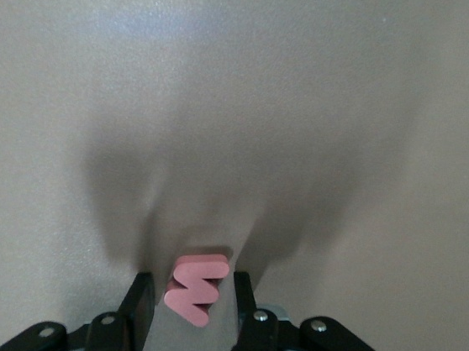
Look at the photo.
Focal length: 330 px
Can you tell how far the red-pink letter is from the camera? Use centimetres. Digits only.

14.9

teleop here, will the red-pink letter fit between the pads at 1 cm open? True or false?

False.

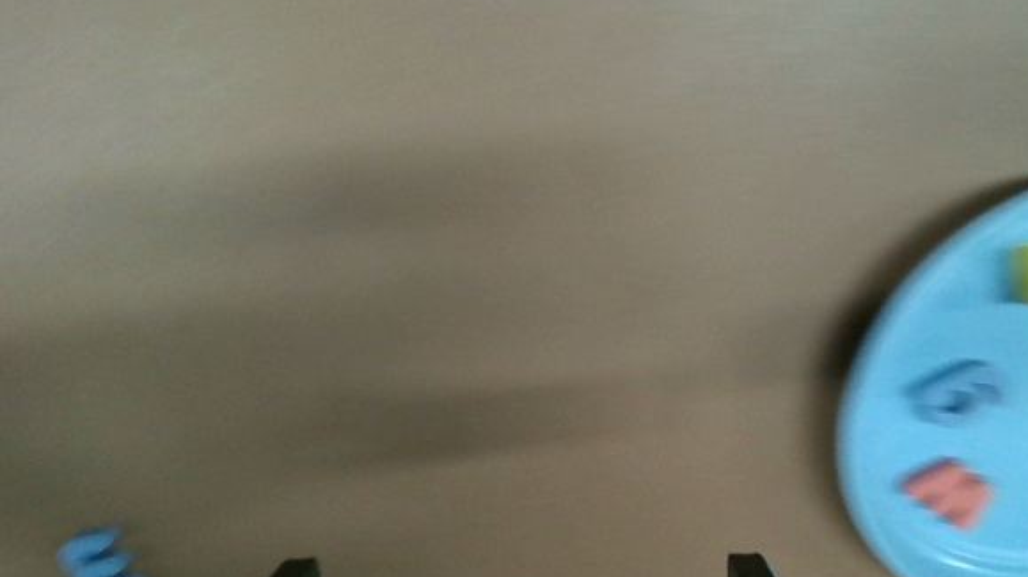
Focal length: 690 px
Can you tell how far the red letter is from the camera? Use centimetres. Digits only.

29.4

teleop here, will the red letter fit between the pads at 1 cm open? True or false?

False.

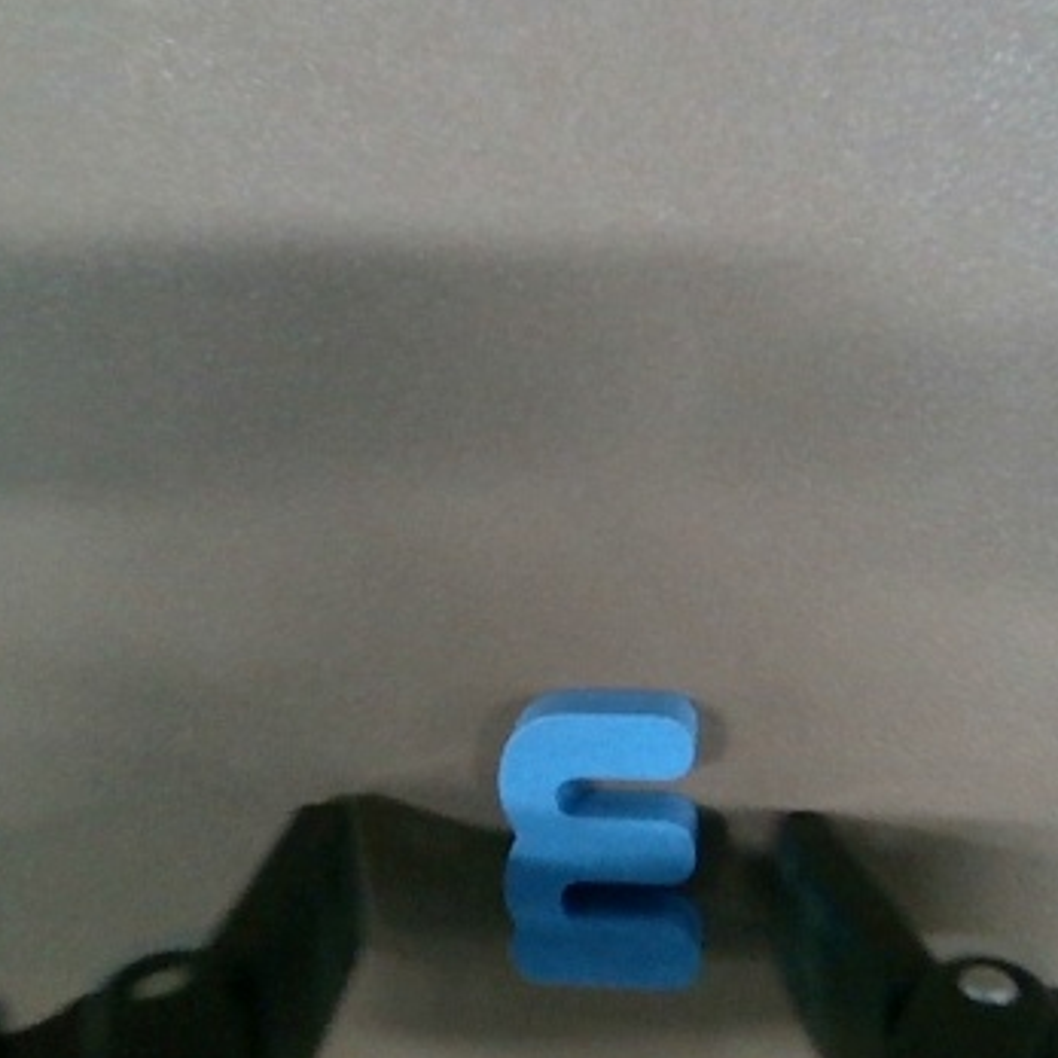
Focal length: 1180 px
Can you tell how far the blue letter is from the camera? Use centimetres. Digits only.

14.5

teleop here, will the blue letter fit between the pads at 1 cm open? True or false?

False.

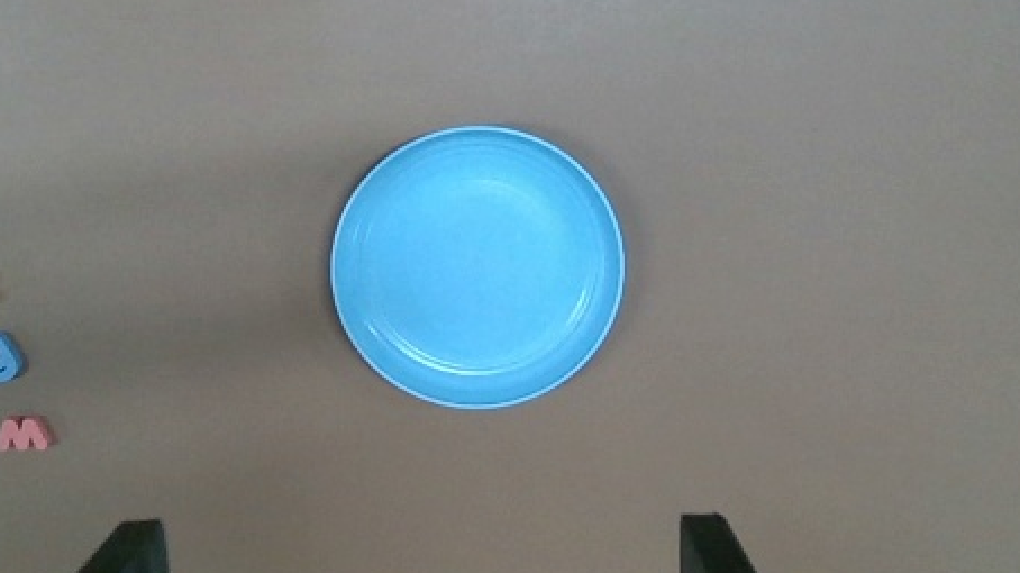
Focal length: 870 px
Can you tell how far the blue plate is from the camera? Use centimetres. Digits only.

60.6

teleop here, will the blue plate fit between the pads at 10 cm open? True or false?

False.

